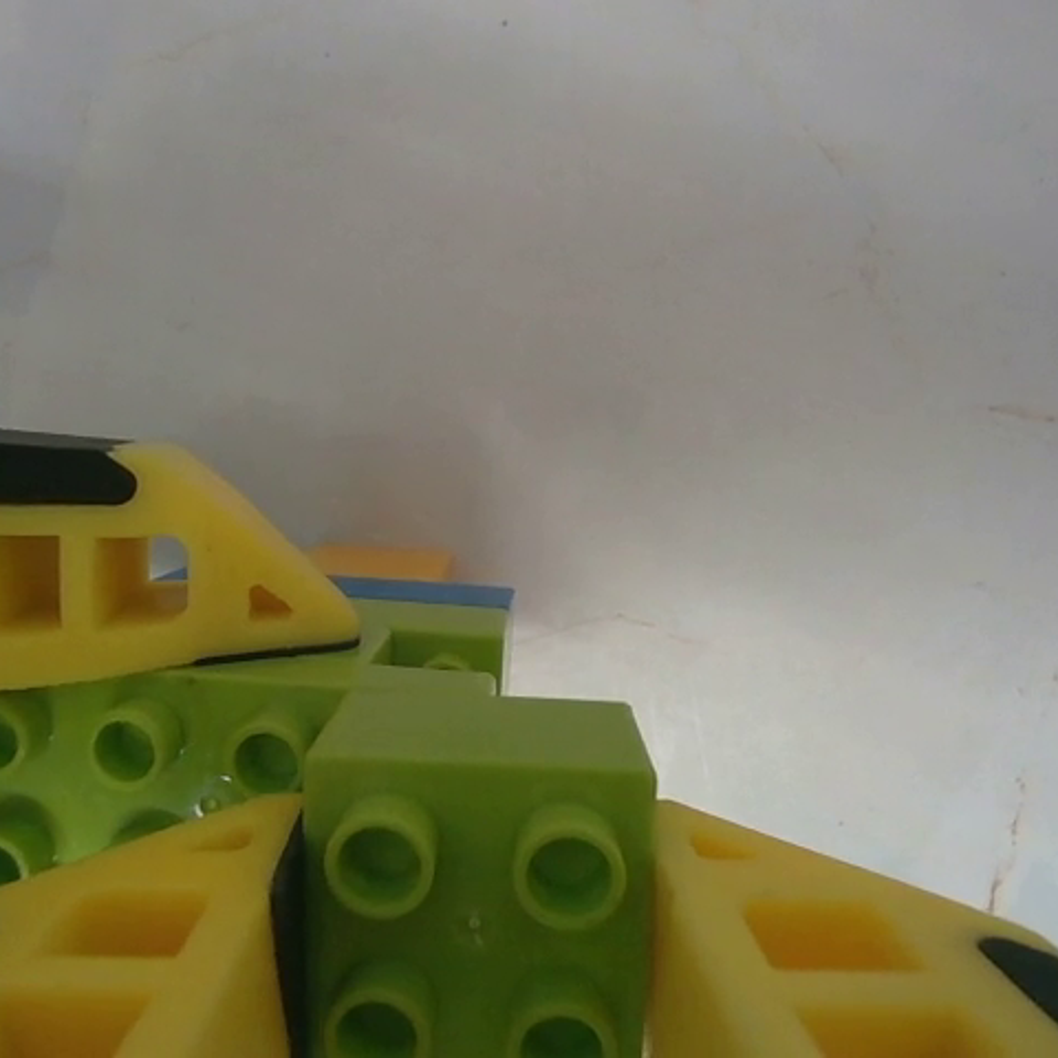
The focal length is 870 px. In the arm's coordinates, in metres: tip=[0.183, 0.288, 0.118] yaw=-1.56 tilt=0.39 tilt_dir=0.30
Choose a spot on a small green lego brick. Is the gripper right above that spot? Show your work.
Small green lego brick: pixel (477, 825)
Spot straight below the gripper: (473, 838)
Error right in the picture ≈ 0.002 m
Error up in the picture ≈ 0.009 m
Picture right, in the arm's axes = (cos(yaw), sin(yaw)) = (cos(-1.56), sin(-1.56)) = (0.011, -1.000)
Picture up, in the arm's axes = (-sin(yaw), cos(yaw)) = (1.000, 0.011)
Move = error right · picture right + error up · picture up = 0.002 · (0.011, -1.000) + 0.009 · (1.000, 0.011) = (0.009, -0.002) m
Target = tip + move = (0.183, 0.288) + (0.009, -0.002) = (0.192, 0.286) m
Distance to move = √(0.009² + (-0.002)²) = 0.009 m
Lined up (within 0.02 m)? 0.009 < 0.02, so yes
